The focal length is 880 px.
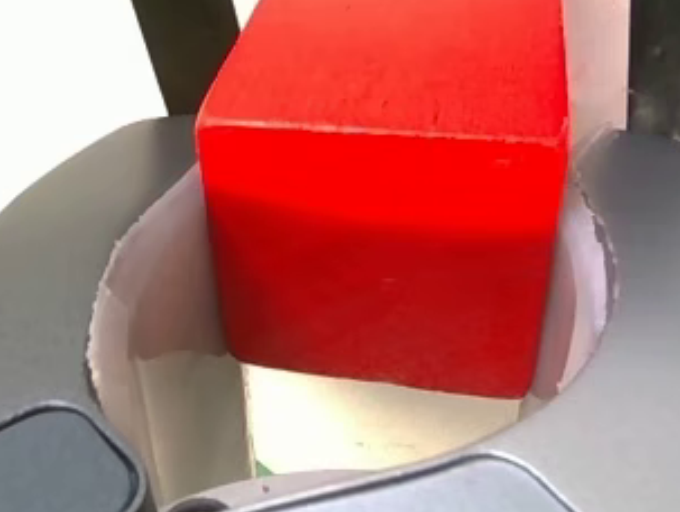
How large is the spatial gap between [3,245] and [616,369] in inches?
2.40

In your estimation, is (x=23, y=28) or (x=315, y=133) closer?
(x=315, y=133)

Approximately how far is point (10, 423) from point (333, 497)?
0.094ft

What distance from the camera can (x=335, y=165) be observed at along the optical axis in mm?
97

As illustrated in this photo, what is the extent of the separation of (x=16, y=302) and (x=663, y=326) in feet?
0.19

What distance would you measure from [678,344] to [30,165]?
0.452 ft

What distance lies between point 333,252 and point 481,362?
0.02 metres

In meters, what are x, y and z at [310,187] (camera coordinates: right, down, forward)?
(-0.003, -0.008, 0.099)

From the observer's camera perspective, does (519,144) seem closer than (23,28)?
Yes

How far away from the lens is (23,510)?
0.07m

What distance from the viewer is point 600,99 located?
0.483 ft

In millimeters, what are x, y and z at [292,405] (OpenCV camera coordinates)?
(-12, 36, 213)

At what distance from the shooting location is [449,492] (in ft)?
0.21

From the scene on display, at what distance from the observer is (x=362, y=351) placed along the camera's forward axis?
4.46 inches

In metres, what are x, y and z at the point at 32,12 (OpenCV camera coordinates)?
(-0.056, -0.044, 0.151)

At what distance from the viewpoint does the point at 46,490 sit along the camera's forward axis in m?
0.07

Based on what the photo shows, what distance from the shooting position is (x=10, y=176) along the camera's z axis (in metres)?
0.18

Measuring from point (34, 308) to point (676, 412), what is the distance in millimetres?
56

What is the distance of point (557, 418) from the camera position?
0.224 feet

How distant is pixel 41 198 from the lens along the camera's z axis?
9.8cm
